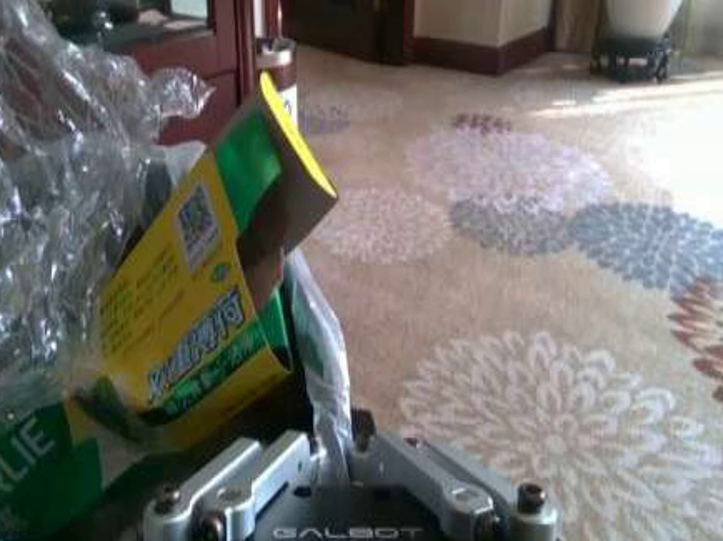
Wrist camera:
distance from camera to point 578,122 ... 6 feet
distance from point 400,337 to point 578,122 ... 4 feet
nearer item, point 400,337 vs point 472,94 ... point 400,337
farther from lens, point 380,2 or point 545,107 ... point 380,2
